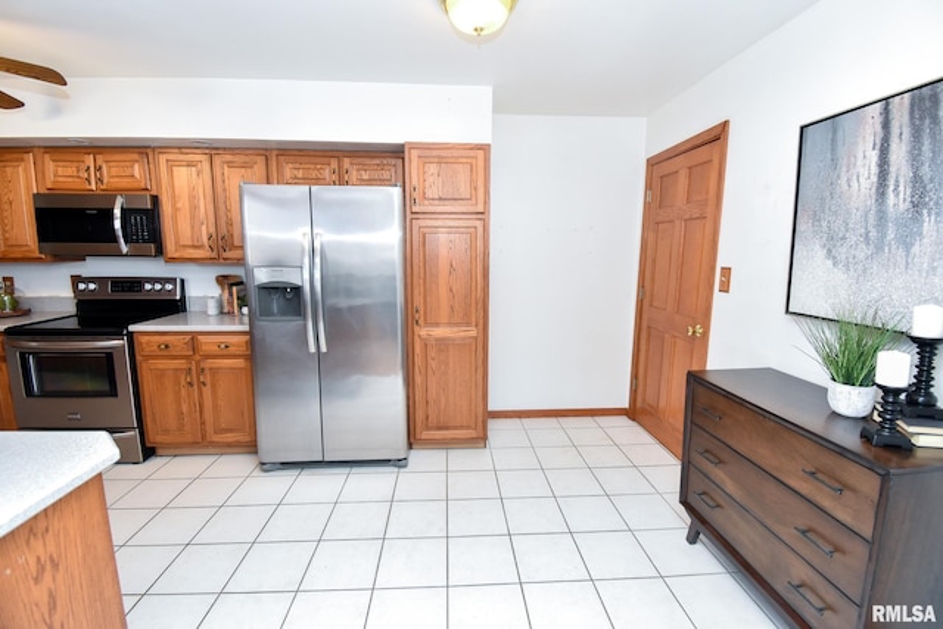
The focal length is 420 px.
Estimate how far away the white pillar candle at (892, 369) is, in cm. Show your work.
Edges: (892, 350), (892, 388)
True size ~ 11.2 cm
Size in the image = 388 - 350 = 38 px
Depth = focal length * true size / size in the image = 420 * 11.2 / 38 = 123.8 cm
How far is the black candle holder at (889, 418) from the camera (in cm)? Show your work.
Edges: (886, 386), (886, 447)
True size ~ 17.9 cm
Size in the image = 447 - 386 = 61 px
Depth = focal length * true size / size in the image = 420 * 17.9 / 61 = 123.2 cm
